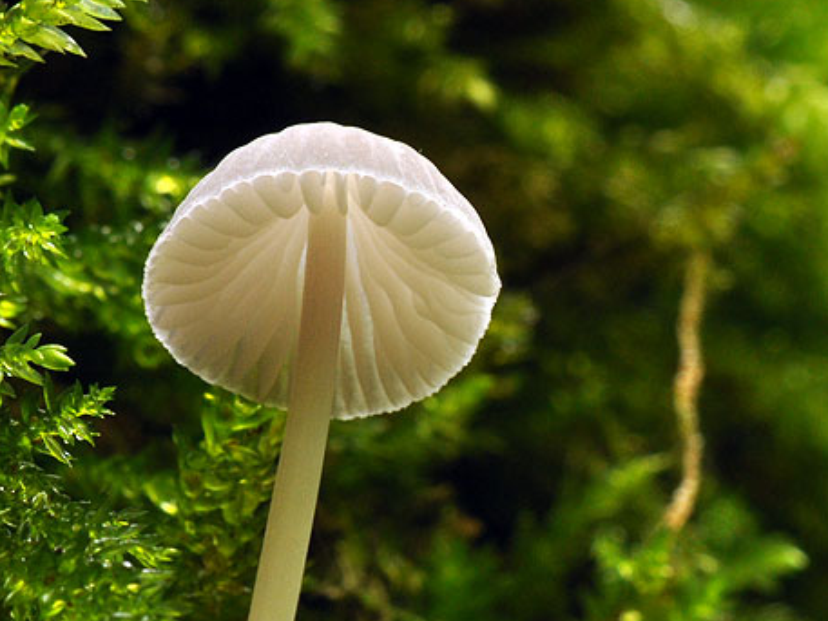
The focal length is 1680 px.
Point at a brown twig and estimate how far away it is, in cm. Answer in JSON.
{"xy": [689, 390], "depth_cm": 9.1}
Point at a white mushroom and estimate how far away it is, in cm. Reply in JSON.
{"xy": [317, 324], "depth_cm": 6.1}
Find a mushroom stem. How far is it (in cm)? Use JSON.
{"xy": [288, 496], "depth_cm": 6.1}
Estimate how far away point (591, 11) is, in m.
0.102
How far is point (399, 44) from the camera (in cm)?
9.2
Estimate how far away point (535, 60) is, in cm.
10.1
